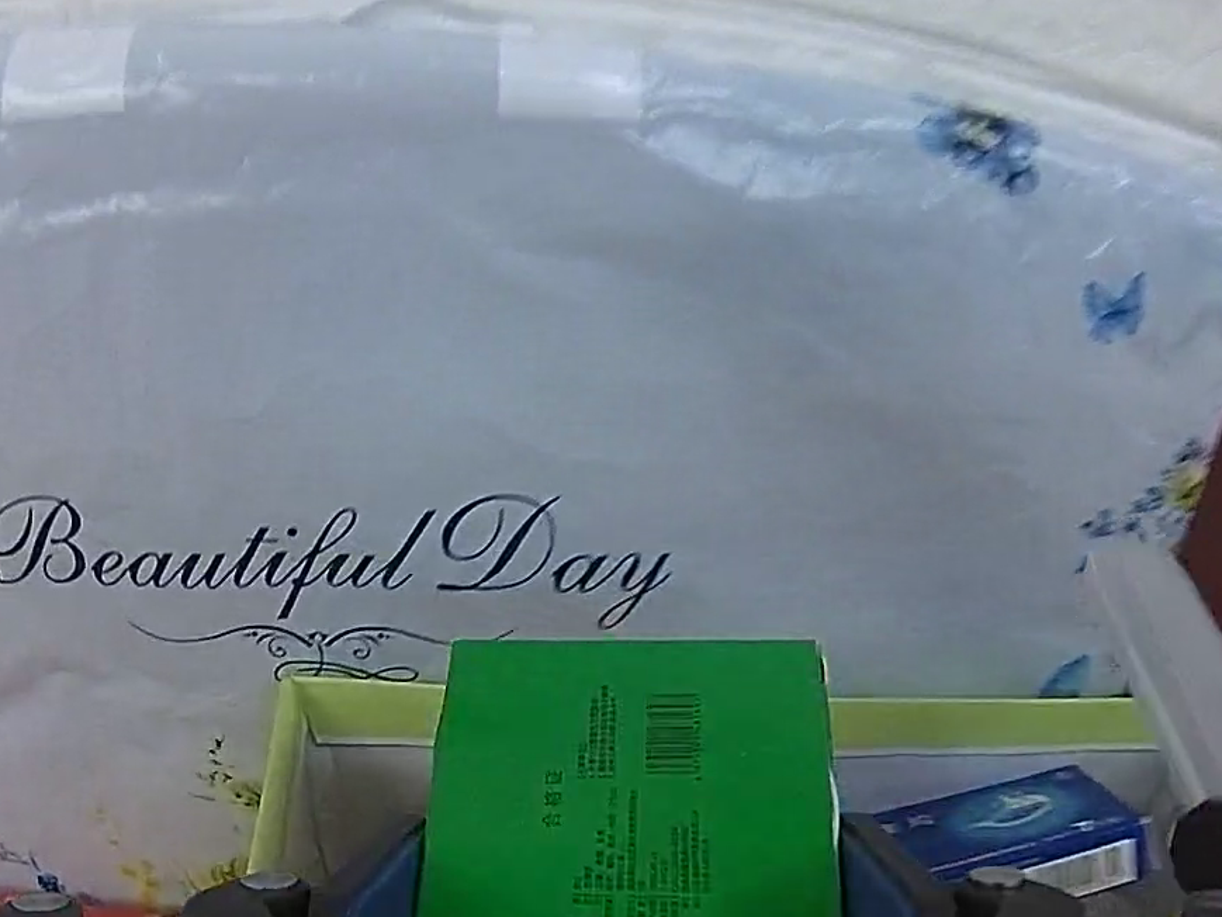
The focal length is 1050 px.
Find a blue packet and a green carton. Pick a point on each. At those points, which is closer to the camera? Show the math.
Blue packet: pixel (1021, 820), depth ≈ 27.8 cm
Green carton: pixel (632, 840), depth ≈ 13.8 cm
Depths: 13.8 < 27.8
Answer: green carton
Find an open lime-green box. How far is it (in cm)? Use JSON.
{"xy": [983, 719], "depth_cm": 28.4}
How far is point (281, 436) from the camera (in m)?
0.223
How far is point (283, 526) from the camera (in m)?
0.235
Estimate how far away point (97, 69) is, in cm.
17.6
